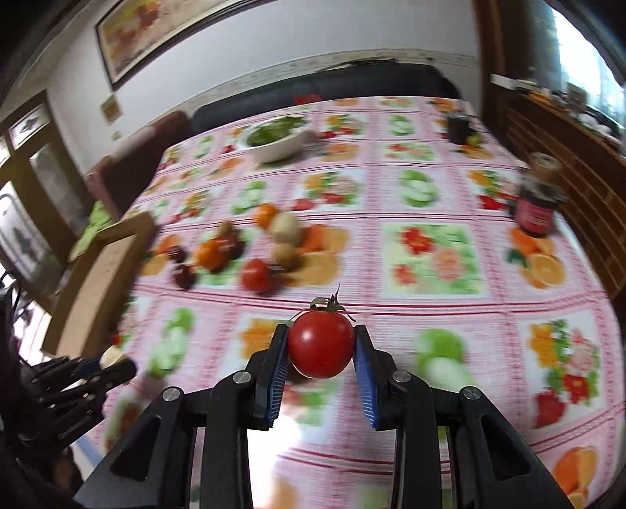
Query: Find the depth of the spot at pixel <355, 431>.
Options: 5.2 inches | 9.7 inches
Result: 5.2 inches
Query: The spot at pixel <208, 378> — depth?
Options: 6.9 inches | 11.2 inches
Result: 6.9 inches
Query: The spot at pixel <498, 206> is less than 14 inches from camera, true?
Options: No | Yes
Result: Yes
